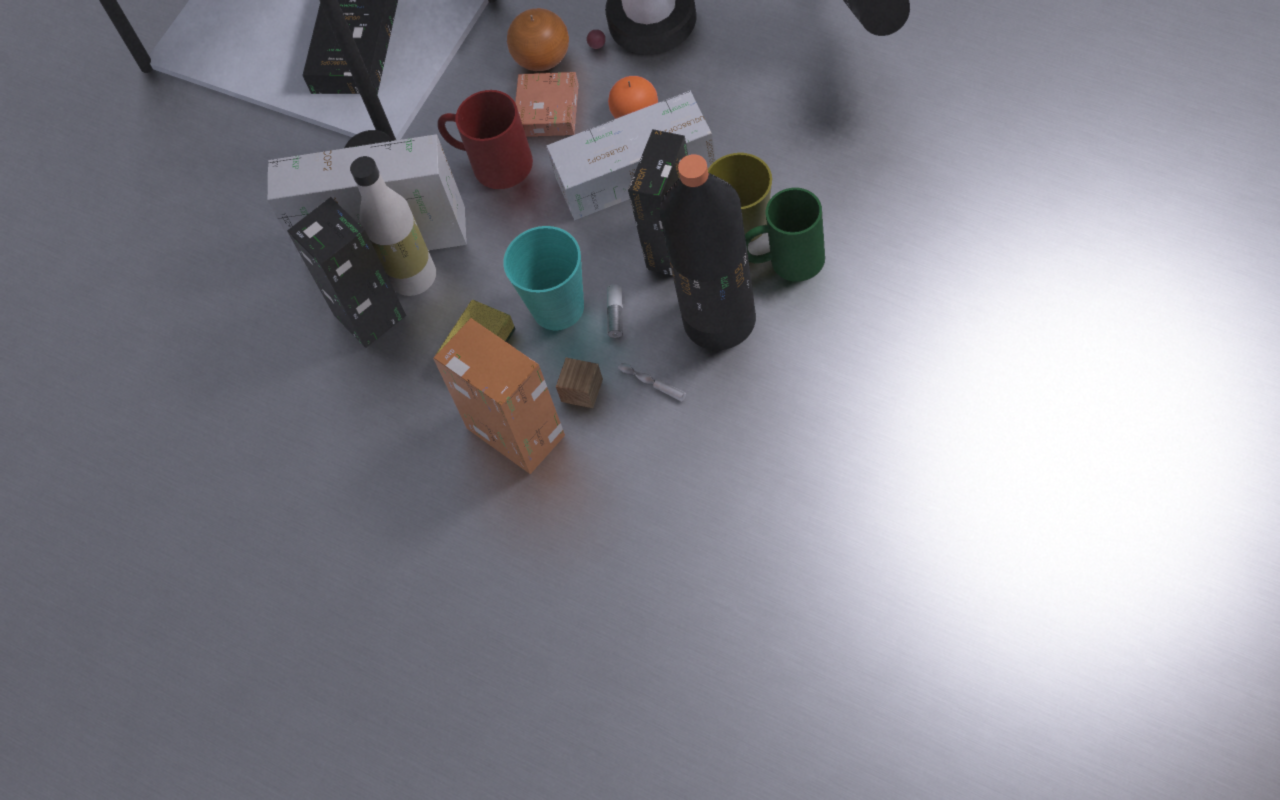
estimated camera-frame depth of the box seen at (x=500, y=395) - 6 feet
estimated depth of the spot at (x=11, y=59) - 8 feet
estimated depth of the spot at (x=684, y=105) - 7 feet
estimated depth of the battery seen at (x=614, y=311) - 7 feet
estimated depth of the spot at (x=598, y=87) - 7 feet
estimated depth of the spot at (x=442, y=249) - 7 feet
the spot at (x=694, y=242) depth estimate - 6 feet
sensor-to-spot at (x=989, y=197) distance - 7 feet
